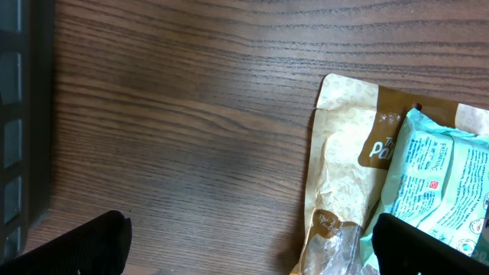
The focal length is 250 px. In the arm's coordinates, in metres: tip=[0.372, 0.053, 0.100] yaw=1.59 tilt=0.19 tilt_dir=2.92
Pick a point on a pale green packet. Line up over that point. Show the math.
Pale green packet: pixel (435, 190)
Where the gripper would land: (238, 144)
Offset right in the picture: about 0.140 m
Offset up in the picture: about -0.023 m
Picture right, in the arm's axes = (cos(yaw), sin(yaw)) = (cos(1.59), sin(1.59)) = (-0.019, 1.000)
Picture up, in the arm's axes = (-sin(yaw), cos(yaw)) = (-1.000, -0.019)
Move = offset right * picture right + offset up * picture up = 0.140 * (-0.019, 1.000) + (-0.023) * (-1.000, -0.019) = (0.020, 0.140) m
New position = tip + move = (0.372, 0.053) + (0.020, 0.140) = (0.392, 0.193) m
Length of the move = sqrt(0.020^2 + 0.140^2) = 0.141 m
Lined up before the move (within 0.02 m)? 0.141 >= 0.02, so no
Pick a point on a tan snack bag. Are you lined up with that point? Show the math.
Tan snack bag: pixel (362, 110)
Where the gripper would land: (238, 144)
Offset right in the picture: about 0.094 m
Offset up in the picture: about 0.029 m
Picture right, in the arm's axes = (cos(yaw), sin(yaw)) = (cos(1.59), sin(1.59)) = (-0.019, 1.000)
Picture up, in the arm's axes = (-sin(yaw), cos(yaw)) = (-1.000, -0.019)
Move = offset right * picture right + offset up * picture up = 0.094 * (-0.019, 1.000) + 0.029 * (-1.000, -0.019) = (-0.031, 0.093) m
New position = tip + move = (0.372, 0.053) + (-0.031, 0.093) = (0.341, 0.146) m
Length of the move = sqrt((-0.031)^2 + 0.093^2) = 0.098 m
Lined up (within 0.02 m)? 0.098 >= 0.02, so no
